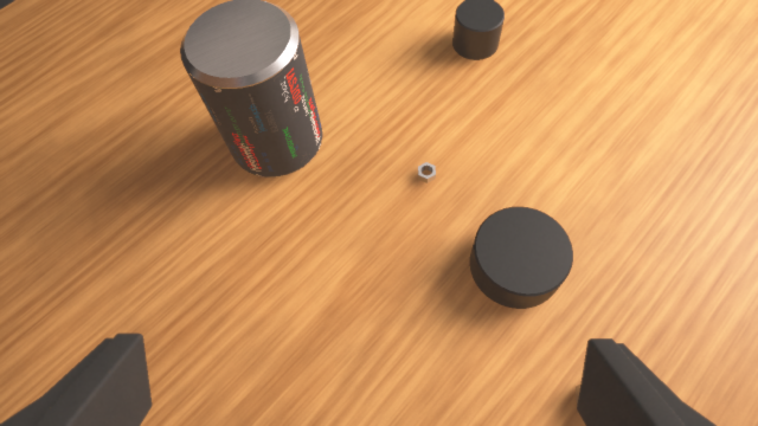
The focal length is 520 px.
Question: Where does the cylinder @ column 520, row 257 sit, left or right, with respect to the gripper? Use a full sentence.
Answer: Measured against the claw, the cylinder @ column 520, row 257 lies right.

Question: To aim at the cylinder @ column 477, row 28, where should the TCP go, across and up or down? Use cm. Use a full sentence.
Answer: The alignment correction needed for the cylinder @ column 477, row 28 in the gripper's frame is 8.7 centimetres right and 9.3 centimetres up.

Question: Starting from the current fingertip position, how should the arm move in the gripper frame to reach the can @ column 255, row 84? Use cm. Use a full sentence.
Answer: Reaching the can @ column 255, row 84 means the fingers travel 6.7 centimetres left, 5.8 centimetres up and 20.4 centimetres forward.

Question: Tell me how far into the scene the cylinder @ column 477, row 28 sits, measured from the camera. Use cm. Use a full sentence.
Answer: The z-distance from the camera to the cylinder @ column 477, row 28 is 41.5 centimetres.

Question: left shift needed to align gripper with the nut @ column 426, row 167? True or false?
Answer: false

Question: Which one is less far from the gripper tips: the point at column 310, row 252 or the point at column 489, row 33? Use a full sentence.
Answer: Of the point at column 310, row 252 and the point at column 489, row 33, the one with less distance to the fingertips is the point at column 310, row 252.

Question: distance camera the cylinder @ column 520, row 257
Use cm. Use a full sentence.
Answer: The cylinder @ column 520, row 257 lies at roughly 32.9 centimetres from the camera.

